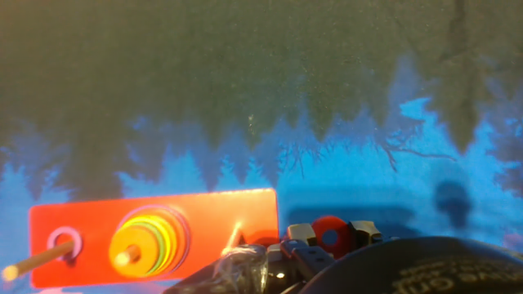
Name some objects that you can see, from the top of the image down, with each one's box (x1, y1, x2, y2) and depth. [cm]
- red board with pegs: [29, 189, 279, 288], 23.9 cm
- pink ring: [118, 204, 190, 277], 26.7 cm
- orange ring: [129, 207, 188, 275], 25.6 cm
- yellow ring: [148, 215, 177, 273], 24.6 cm
- yellow ring: [122, 216, 172, 275], 24.2 cm
- pink ring: [47, 226, 83, 261], 26.4 cm

